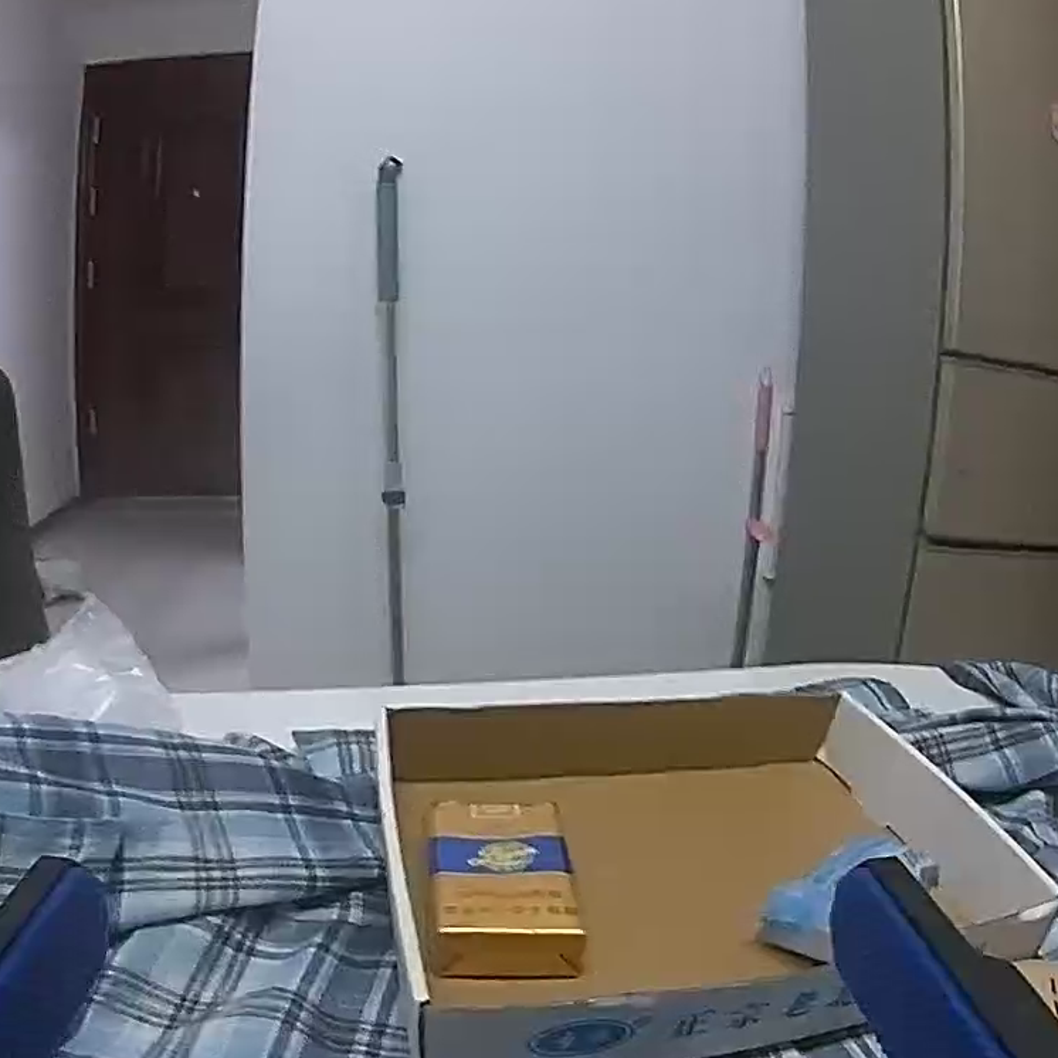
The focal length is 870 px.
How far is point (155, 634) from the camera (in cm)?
253.3
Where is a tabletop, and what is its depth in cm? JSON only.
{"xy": [275, 709], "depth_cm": 48.5}
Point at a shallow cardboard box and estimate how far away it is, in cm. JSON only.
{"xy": [613, 1037], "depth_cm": 23.3}
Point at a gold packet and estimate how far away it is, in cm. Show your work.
Position in the image: (504, 887)
Endpoints: (430, 889), (575, 889)
Size in pixels = 575 − 430 = 145 px
True size ≈ 5.2 cm
Distance from the camera = focal length × true size ÷ size in pixels = 870 × 5.2 ÷ 145 = 31.2 cm
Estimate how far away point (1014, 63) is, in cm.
81.5
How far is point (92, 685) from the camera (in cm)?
37.9
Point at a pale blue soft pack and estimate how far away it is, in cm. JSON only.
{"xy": [806, 909], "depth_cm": 28.6}
